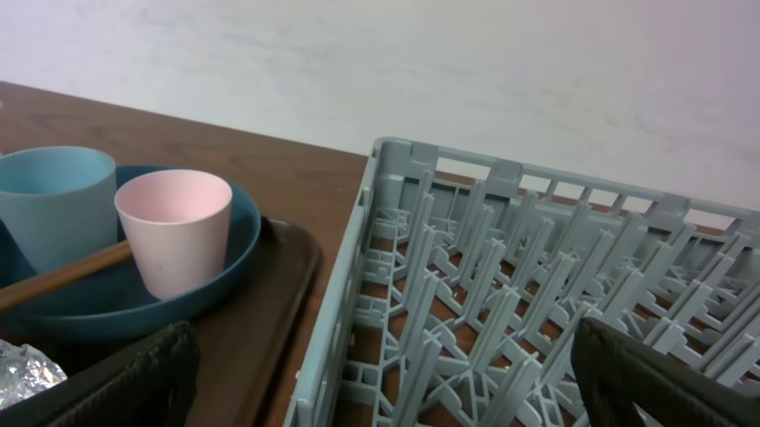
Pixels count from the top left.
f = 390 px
With respect to the gripper's fingertips, which is farther: the light-blue cup at (54, 203) or the pink cup at (175, 225)? Answer: the light-blue cup
Looking across the image horizontally, which side of the dark-blue plate at (244, 231) are the gripper fingers on? Answer: right
Would the fingertips go beyond being level with the dark-blue plate at (244, 231) if the gripper moved 10 cm the way it points? Answer yes or no. Answer: no
